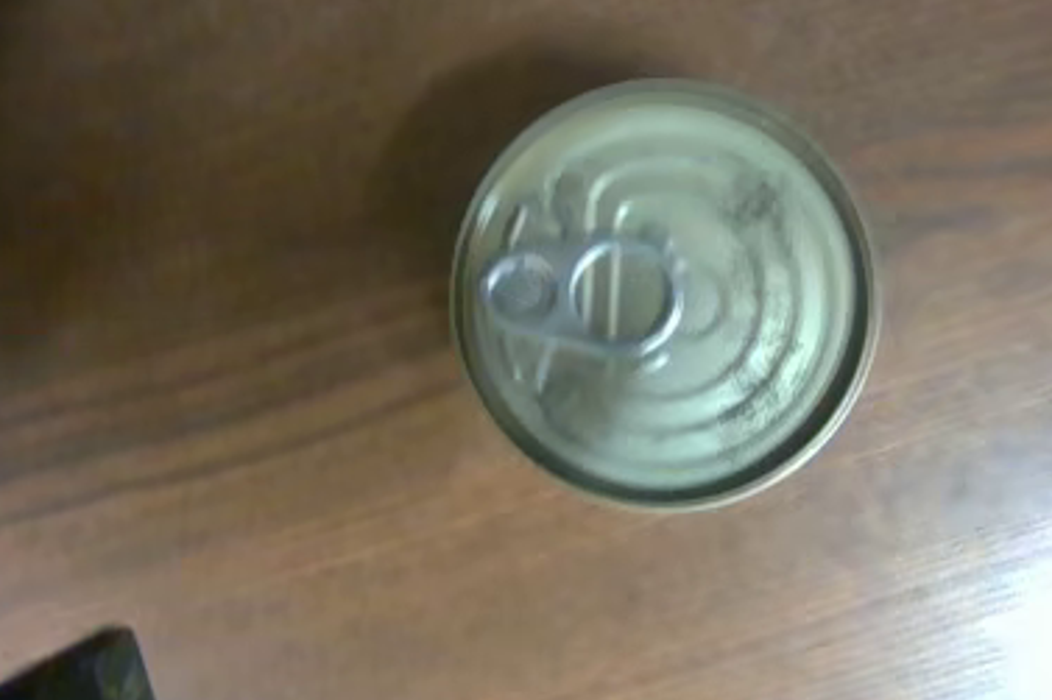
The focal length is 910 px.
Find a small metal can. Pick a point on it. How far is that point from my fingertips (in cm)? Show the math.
Where the fingertips would meet: pixel (617, 675), depth ≈ 9.5 cm
Small metal can: pixel (662, 252), depth ≈ 16.5 cm
Forward = object depth − fingertip depth = 16.5 − 9.5 = 7.0 cm
Right of the fingertips ≈ 0.8 cm
Down from the fingertips ≈ -5.1 cm
Distance = √(forward² + right² + down²) = √(7.0² + 0.8² + (-5.1)²) = 8.7 cm
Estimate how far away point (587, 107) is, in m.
0.161
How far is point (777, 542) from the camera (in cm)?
20.0
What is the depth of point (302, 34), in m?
0.197
